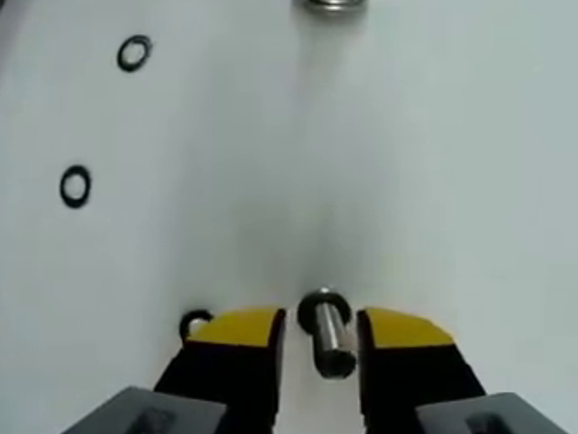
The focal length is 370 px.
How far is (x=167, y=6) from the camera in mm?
147

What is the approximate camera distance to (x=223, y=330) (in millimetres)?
98

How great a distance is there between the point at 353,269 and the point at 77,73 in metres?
0.154

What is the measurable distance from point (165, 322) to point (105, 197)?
5.7 cm

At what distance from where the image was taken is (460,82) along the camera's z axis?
0.138m

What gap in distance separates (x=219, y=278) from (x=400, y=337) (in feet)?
0.246

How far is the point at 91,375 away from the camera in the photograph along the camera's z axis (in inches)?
5.50

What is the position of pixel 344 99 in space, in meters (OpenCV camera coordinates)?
(0.022, -0.046, 0.140)

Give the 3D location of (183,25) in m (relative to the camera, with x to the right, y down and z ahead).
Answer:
(-0.049, -0.085, 0.146)

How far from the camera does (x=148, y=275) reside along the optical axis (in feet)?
0.461

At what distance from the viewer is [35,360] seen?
0.142 metres

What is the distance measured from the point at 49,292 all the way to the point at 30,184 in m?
0.051

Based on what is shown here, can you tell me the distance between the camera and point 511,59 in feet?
0.450

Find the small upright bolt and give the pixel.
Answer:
[325,334]

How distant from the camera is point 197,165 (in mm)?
142
